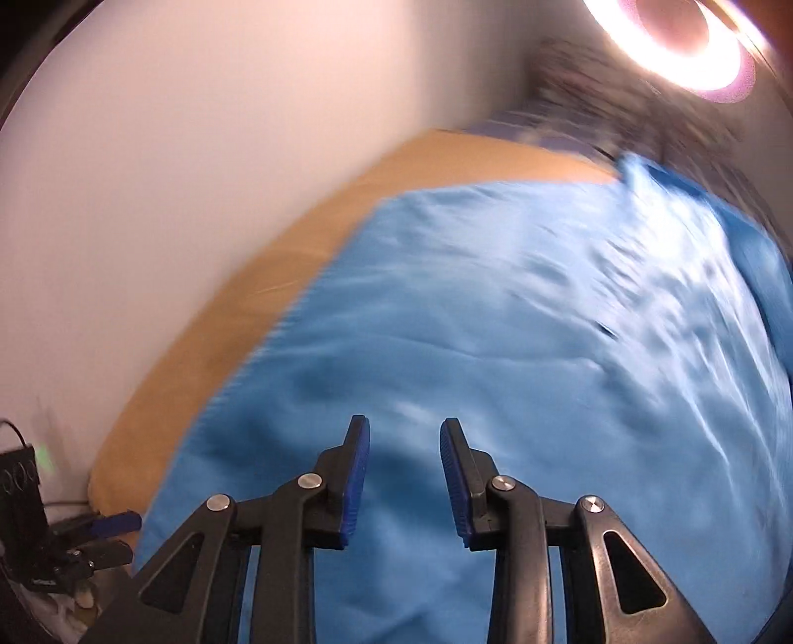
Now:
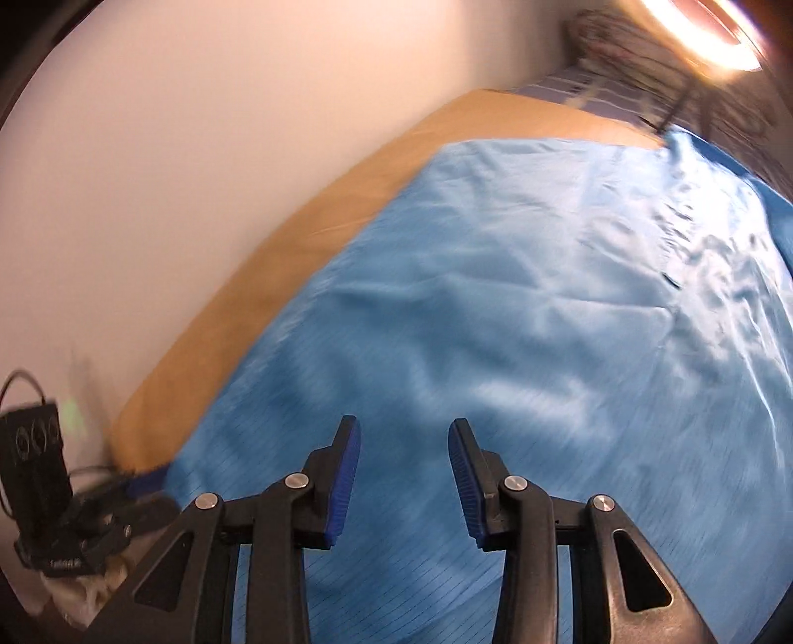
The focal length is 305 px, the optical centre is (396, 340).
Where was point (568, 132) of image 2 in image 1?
[514, 173]
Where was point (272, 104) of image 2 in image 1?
[226, 157]
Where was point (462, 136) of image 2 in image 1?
[406, 185]
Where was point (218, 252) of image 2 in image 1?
[178, 303]
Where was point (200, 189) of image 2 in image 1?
[159, 243]
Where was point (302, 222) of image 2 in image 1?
[250, 279]
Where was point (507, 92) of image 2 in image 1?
[460, 132]
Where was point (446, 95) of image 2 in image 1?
[400, 137]
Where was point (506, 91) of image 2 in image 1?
[459, 131]
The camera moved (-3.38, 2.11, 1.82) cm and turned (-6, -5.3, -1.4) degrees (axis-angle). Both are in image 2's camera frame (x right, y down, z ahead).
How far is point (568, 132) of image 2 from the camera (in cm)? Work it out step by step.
Same point in image 1: (514, 173)
Lens distortion: too large to triangulate
Estimated depth ≈ 28.8 cm
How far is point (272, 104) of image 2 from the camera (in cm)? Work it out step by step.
Same point in image 1: (226, 157)
Lens distortion: too large to triangulate
Estimated depth ≈ 27.3 cm
